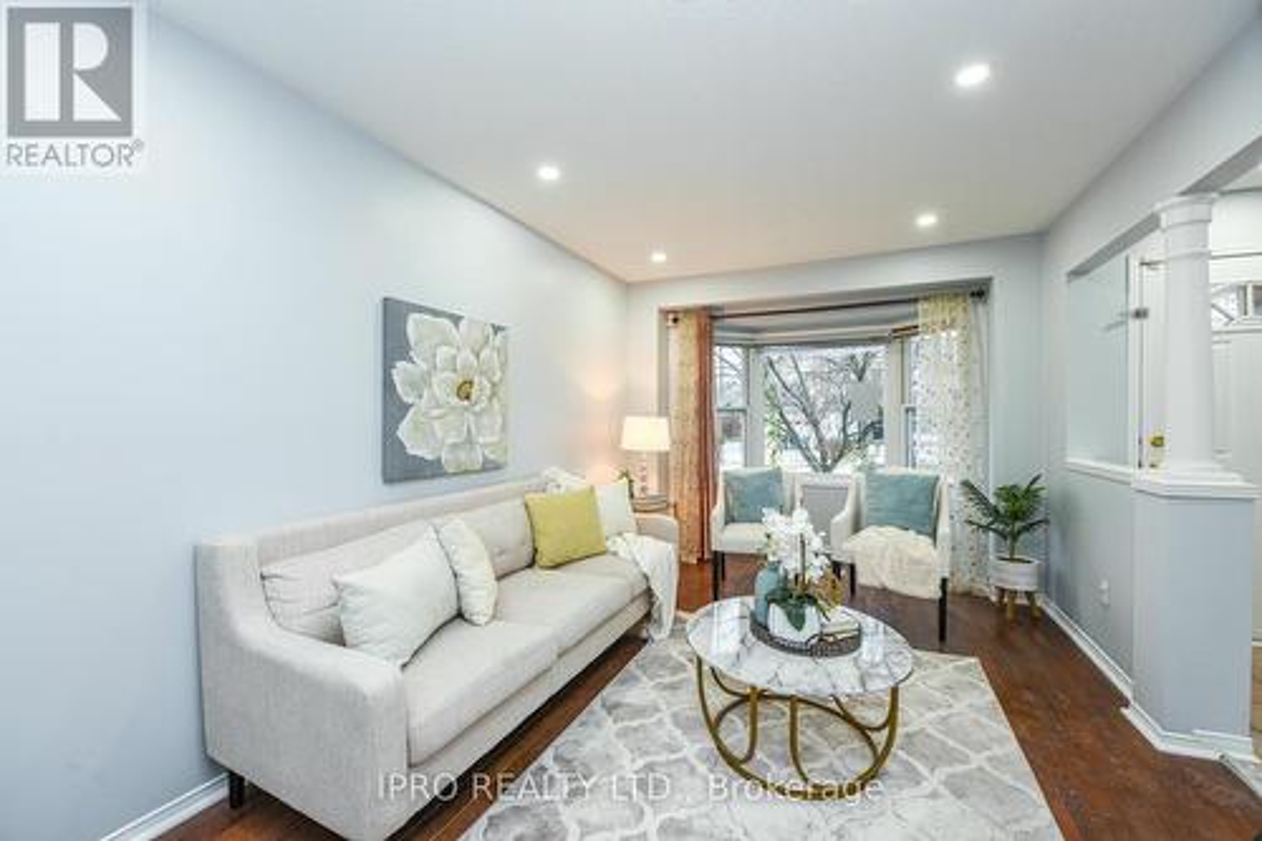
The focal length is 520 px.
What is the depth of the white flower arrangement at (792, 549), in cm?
205.1
